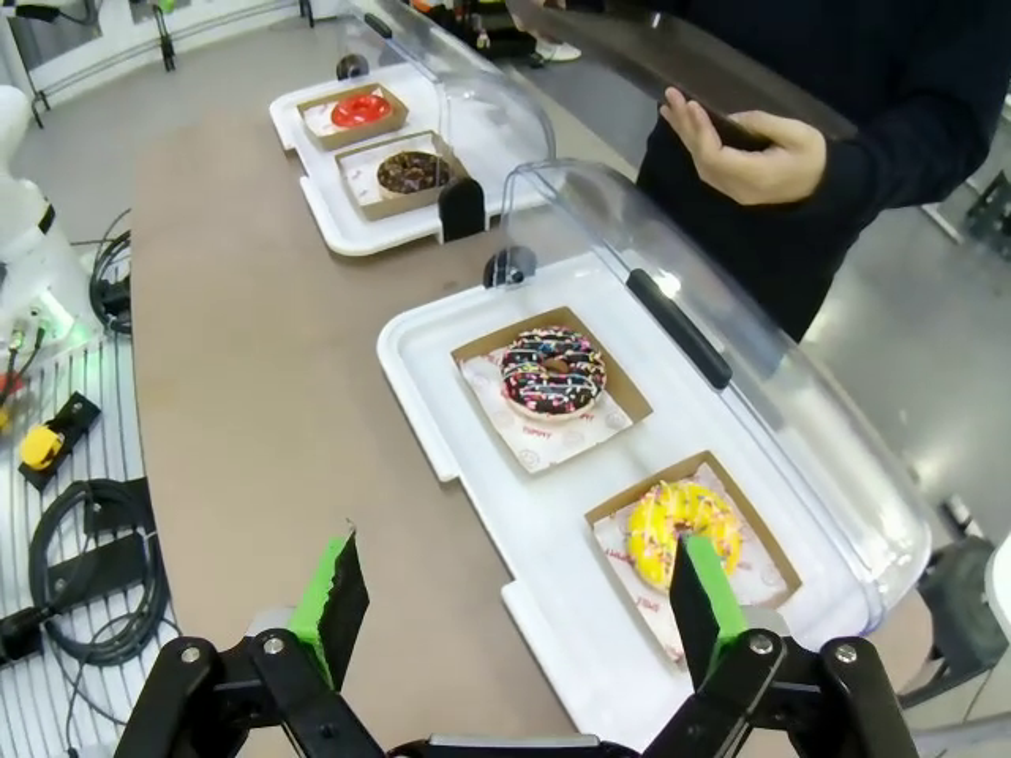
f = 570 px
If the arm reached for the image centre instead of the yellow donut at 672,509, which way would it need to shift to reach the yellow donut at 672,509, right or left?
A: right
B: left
A

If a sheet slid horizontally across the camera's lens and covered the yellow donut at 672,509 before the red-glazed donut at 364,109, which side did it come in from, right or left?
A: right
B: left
A

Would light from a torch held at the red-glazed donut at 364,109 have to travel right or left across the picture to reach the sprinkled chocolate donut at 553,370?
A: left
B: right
B

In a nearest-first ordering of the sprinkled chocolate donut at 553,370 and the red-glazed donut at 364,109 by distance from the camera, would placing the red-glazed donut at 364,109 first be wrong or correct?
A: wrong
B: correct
A

